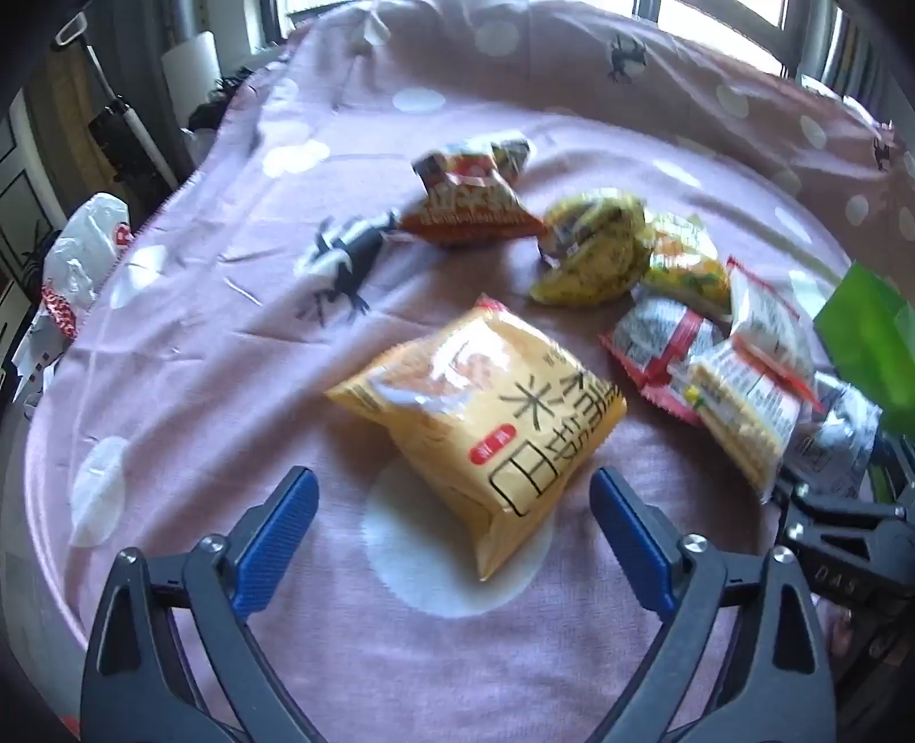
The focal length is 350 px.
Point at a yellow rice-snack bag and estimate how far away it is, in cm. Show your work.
Location: (487, 406)
Edges: (420, 474), (567, 351)
Size in pixels = sqrt((567 - 420)**2 + (474 - 351)**2) = 192 px
Real size ~ 6.4 cm
Distance = focal length * real size / size in pixels = 350 * 6.4 / 192 = 11.7 cm
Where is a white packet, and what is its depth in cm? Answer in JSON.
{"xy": [751, 416], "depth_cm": 9.6}
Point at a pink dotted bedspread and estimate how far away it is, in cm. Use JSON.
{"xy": [182, 403], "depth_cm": 12.2}
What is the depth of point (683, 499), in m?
0.11
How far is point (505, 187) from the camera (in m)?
0.15
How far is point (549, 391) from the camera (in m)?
0.11
